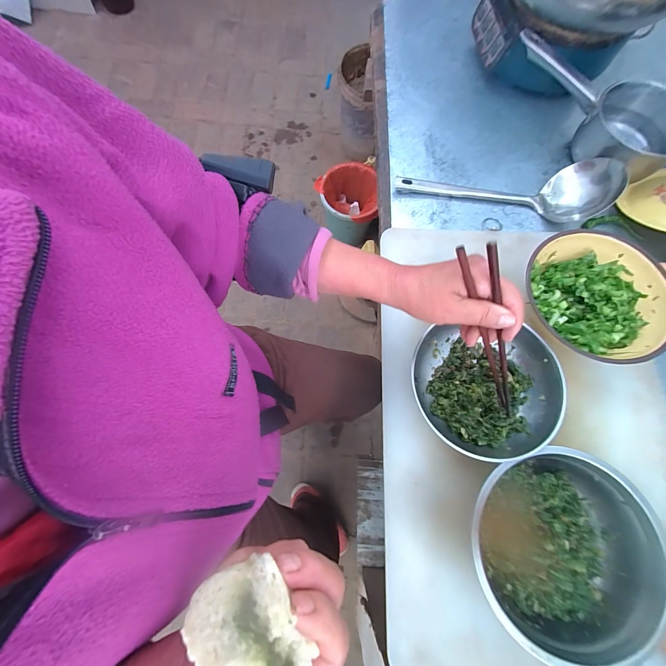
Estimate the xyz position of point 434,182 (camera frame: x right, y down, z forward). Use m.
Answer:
(0.184, -0.272, 0.535)

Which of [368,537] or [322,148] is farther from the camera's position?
[322,148]

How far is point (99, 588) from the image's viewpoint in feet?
0.56

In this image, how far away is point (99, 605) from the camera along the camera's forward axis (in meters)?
0.17

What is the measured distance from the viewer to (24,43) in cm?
15.8

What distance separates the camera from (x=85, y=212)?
0.15 m

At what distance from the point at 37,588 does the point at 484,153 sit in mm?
753

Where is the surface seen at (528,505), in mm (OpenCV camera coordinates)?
(238, 209, 358)

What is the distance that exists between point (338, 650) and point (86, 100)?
335 mm

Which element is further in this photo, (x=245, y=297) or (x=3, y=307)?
(x=245, y=297)

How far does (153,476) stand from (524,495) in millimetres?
409

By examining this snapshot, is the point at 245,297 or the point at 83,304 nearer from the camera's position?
the point at 83,304

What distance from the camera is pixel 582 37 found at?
503 mm

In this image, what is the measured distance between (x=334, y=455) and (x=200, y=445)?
2.989ft

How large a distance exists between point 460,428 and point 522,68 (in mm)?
682

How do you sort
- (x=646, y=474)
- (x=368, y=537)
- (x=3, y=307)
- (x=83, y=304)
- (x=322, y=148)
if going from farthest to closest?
(x=322, y=148), (x=368, y=537), (x=646, y=474), (x=83, y=304), (x=3, y=307)

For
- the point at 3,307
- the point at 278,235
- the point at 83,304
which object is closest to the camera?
the point at 3,307

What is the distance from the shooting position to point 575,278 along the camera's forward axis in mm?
413

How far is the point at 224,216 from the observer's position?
271mm

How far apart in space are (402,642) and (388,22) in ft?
3.64

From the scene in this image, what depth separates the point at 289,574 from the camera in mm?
147

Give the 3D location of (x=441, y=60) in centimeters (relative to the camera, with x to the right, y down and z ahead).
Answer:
(23.3, -58.7, 63.6)

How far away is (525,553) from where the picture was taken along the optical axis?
343mm
